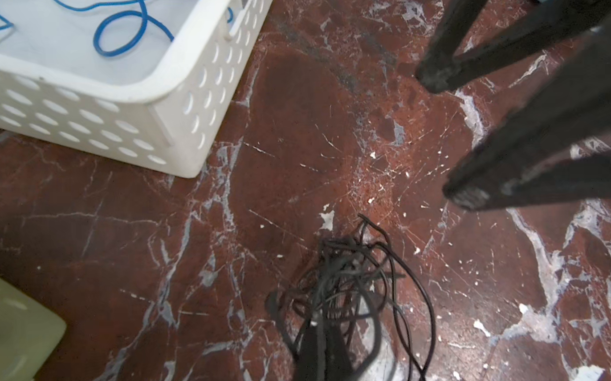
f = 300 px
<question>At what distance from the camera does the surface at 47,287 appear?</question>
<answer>15.6 cm</answer>
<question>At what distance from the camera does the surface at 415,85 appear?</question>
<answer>21.6 cm</answer>
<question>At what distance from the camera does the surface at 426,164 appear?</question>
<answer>19.4 cm</answer>
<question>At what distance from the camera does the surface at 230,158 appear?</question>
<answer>18.5 cm</answer>
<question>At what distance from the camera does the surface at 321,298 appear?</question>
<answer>15.8 cm</answer>
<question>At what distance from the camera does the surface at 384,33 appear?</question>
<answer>23.1 cm</answer>
